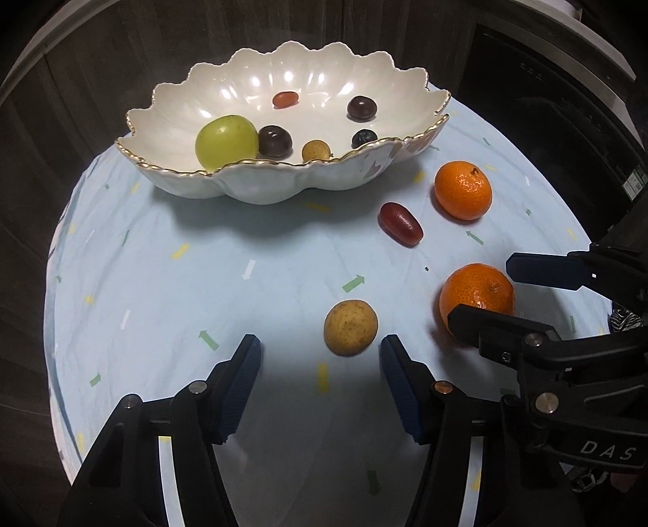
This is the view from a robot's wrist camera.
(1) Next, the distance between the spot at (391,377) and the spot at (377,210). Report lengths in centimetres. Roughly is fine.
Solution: around 11cm
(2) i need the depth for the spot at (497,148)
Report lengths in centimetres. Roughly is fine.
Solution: around 21cm
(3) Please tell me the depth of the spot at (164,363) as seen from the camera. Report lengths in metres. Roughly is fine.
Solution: around 0.12m
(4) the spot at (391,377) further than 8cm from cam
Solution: yes
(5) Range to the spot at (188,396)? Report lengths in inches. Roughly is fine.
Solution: around 3in
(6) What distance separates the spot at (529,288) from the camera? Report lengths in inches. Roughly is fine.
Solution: around 5in
